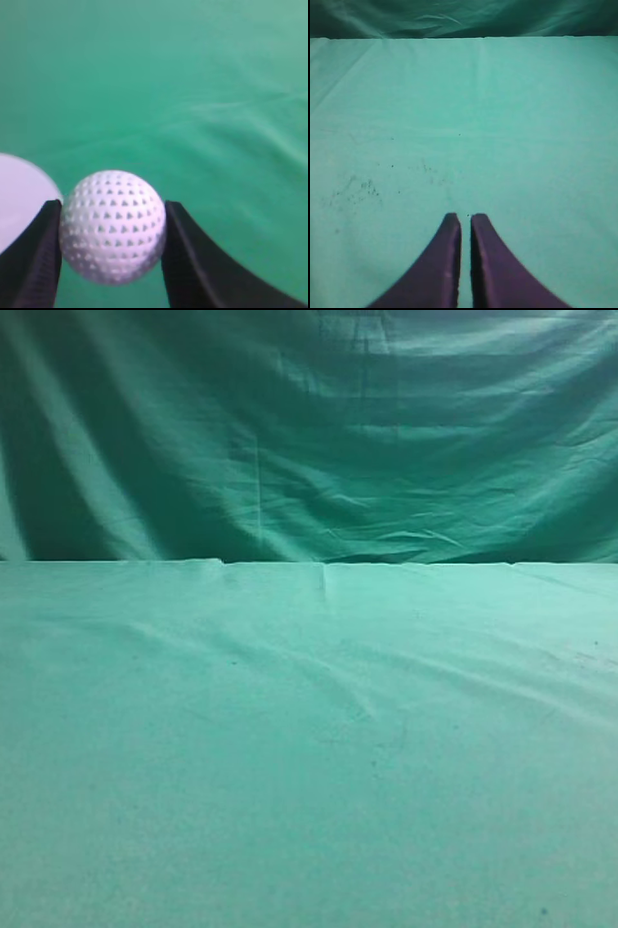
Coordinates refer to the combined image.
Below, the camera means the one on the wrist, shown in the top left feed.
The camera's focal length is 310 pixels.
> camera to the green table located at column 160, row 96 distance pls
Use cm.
Looks like 26.8 cm.
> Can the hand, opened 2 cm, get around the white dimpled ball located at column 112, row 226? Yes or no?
no
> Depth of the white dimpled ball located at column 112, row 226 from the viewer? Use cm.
About 10.1 cm.
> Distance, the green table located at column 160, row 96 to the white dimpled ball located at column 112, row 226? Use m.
About 0.185 m, straight-line.
